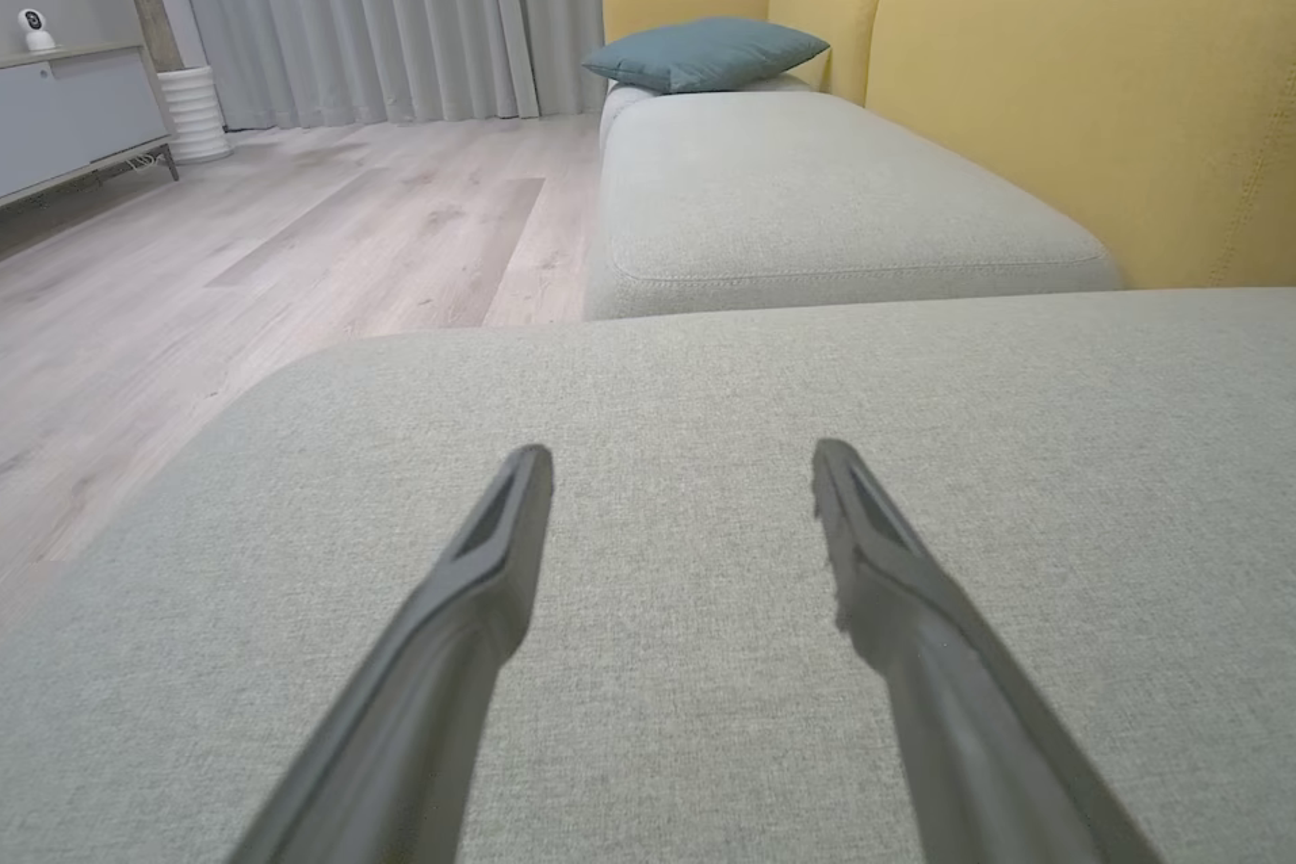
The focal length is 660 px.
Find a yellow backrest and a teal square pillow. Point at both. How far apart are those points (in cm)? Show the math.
Yellow backrest: at (1235, 62), depth ≈ 57.4 cm
Teal square pillow: at (711, 53), depth ≈ 160.5 cm
Difference in the image plane ≈ 69.5 cm
Depth difference = 160.5 - 57.4 = 103.1 cm
Straight-line distance = √(difference in the image plane² + depth difference²) = √(69.5² + 103.1²) = 124.3 cm
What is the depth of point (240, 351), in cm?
127.4
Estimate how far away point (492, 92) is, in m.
3.47
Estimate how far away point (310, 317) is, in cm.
139.7
